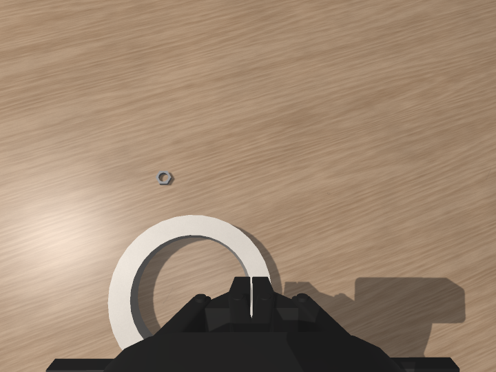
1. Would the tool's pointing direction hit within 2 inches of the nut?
No
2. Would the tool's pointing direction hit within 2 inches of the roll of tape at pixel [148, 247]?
No
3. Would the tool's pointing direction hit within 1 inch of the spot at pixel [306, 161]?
No
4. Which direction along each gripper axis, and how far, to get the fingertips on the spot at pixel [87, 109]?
The fingertips need to go 4.9 inches left, 3.5 inches up and 4.5 inches forward.
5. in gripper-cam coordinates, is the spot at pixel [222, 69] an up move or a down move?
Up, in its own frame.
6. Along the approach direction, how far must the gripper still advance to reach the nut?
3.7 inches in the pointing direction.
